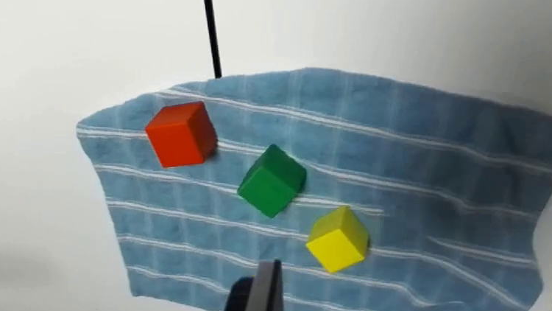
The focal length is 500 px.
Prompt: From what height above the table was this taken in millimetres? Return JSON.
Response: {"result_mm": 482}

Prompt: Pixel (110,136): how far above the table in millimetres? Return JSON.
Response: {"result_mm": 18}

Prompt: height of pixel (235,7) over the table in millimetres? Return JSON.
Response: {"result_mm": 0}

